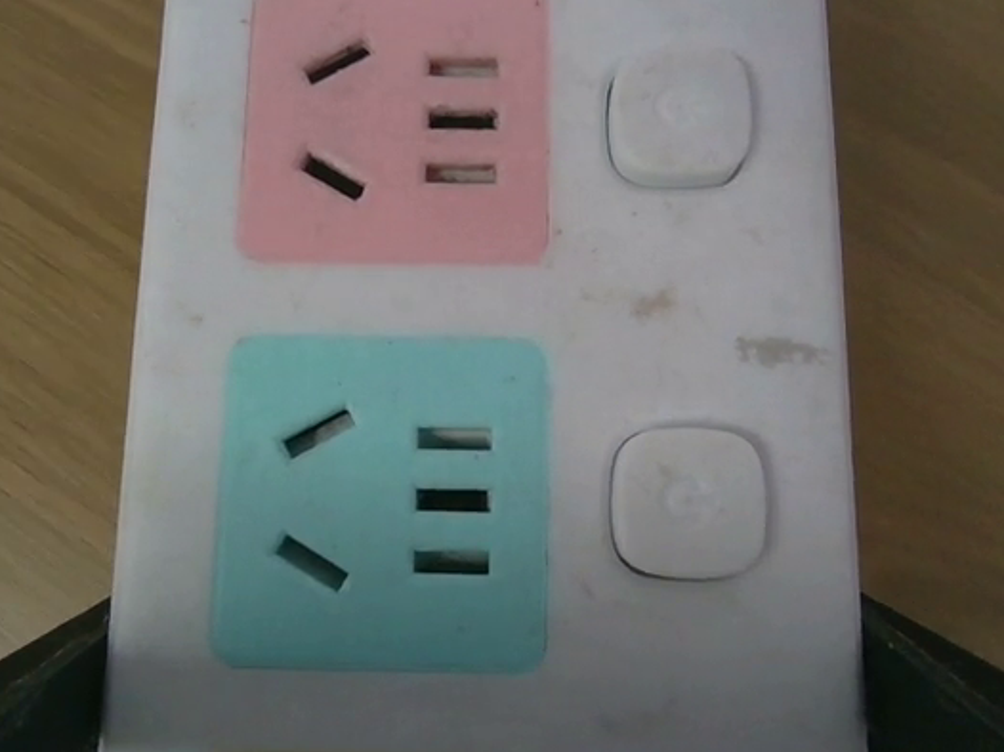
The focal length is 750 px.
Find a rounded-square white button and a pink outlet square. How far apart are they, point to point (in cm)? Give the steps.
Rounded-square white button: pixel (688, 483), depth ≈ 7.3 cm
Pink outlet square: pixel (397, 134), depth ≈ 8.0 cm
Gap in the image plane ≈ 4.7 cm
Depth gap = 8.0 - 7.3 = 0.7 cm
Total distance = √(gap in the image plane² + depth gap²) = √(4.7² + 0.7²) = 4.8 cm
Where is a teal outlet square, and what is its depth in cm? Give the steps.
Position in the image: (386, 478)
Edges: (378, 668), (385, 338)
Size in pixels = √((385 - 378)² + (668 - 338)²) = 330 px
Physical size ≈ 3.2 cm
Depth = focal length × physical size / size in pixels = 750 × 3.2 / 330 = 7.3 cm
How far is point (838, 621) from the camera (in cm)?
7.3
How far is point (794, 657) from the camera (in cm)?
7.2
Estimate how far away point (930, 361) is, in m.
0.104
